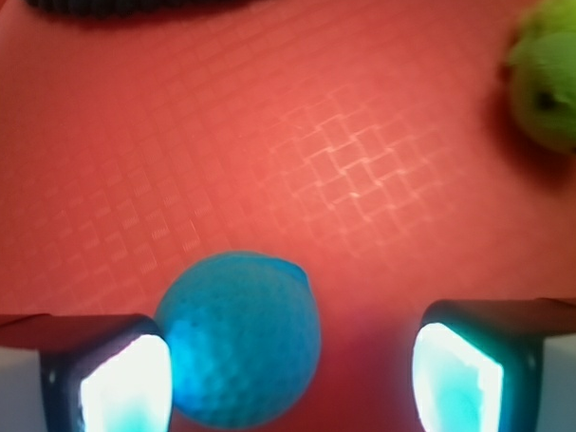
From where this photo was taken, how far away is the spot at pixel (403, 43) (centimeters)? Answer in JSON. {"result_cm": 12}
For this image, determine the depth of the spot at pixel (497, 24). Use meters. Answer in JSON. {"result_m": 0.12}
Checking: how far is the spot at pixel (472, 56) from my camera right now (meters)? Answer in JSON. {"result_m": 0.12}
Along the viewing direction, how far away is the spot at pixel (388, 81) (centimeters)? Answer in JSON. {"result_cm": 12}
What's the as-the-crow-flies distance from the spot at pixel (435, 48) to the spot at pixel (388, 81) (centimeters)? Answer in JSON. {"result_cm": 2}
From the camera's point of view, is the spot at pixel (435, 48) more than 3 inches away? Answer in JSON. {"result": true}
